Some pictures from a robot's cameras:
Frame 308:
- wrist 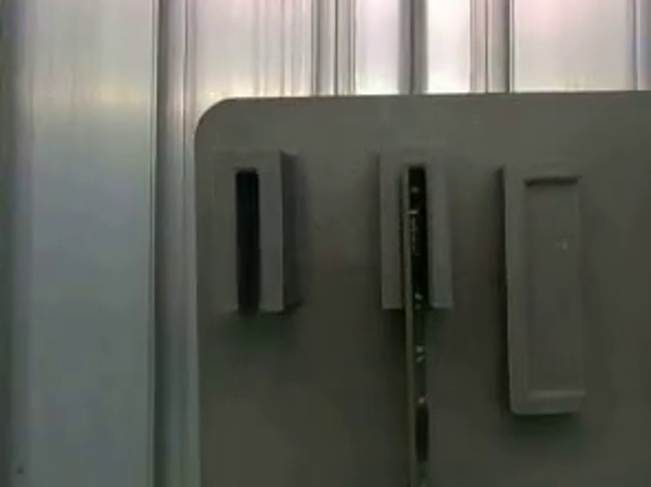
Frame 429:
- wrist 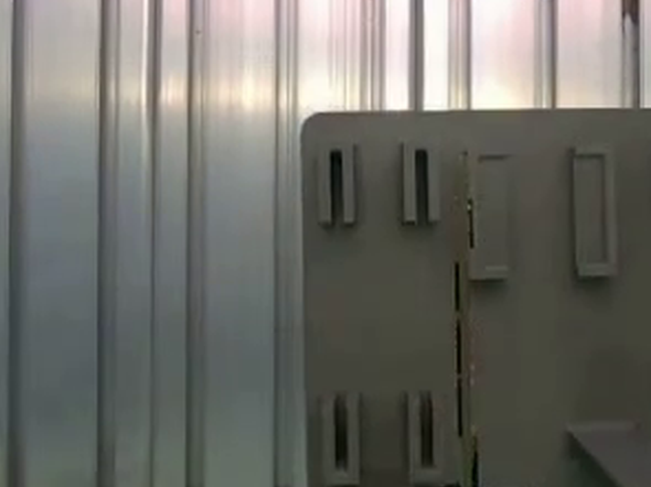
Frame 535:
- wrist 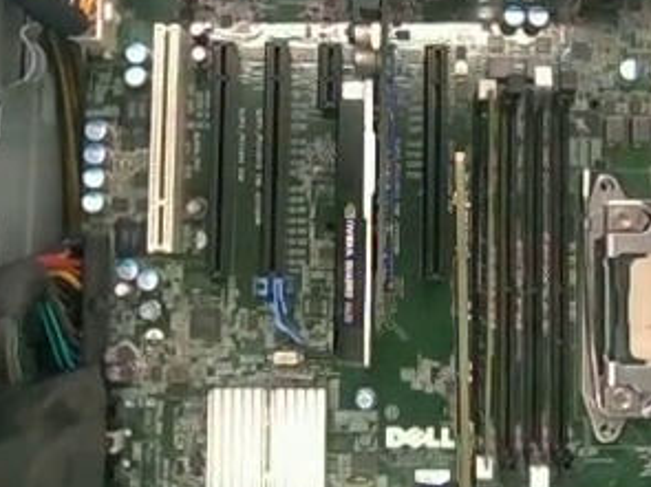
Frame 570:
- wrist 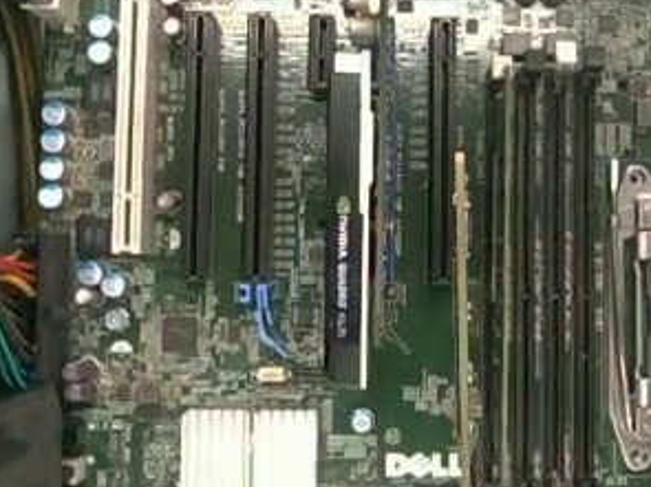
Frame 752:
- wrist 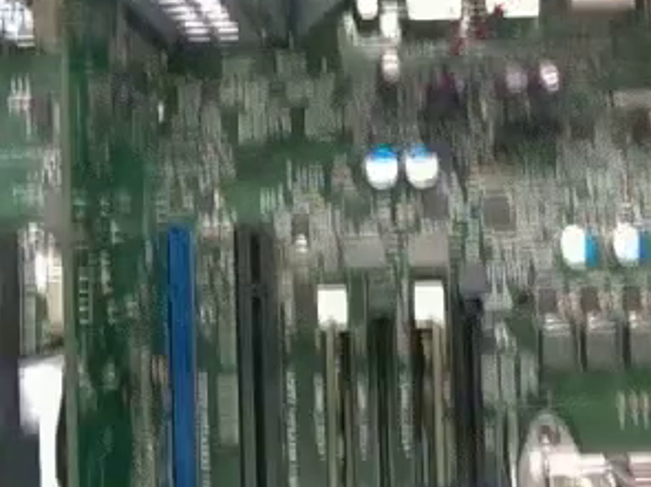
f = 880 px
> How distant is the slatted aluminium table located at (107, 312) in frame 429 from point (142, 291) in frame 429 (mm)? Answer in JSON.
{"estimate_mm": 19}
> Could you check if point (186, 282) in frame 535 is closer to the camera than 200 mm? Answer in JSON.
{"estimate": false}
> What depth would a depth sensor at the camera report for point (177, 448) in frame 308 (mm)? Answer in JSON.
{"estimate_mm": 223}
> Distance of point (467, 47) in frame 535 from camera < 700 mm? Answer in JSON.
{"estimate": true}
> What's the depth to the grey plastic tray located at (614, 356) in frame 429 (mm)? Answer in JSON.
{"estimate_mm": 383}
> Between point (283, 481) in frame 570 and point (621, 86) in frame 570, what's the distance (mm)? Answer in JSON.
{"estimate_mm": 173}
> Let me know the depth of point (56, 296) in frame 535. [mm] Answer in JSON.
{"estimate_mm": 310}
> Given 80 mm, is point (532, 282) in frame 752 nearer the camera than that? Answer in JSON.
{"estimate": false}
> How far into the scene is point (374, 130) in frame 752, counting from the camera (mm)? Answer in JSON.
{"estimate_mm": 210}
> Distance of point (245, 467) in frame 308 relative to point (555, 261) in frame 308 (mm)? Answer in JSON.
{"estimate_mm": 88}
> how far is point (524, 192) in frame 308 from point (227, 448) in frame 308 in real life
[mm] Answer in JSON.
{"estimate_mm": 92}
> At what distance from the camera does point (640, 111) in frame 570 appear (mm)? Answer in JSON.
{"estimate_mm": 286}
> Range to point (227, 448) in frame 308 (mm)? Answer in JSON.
{"estimate_mm": 214}
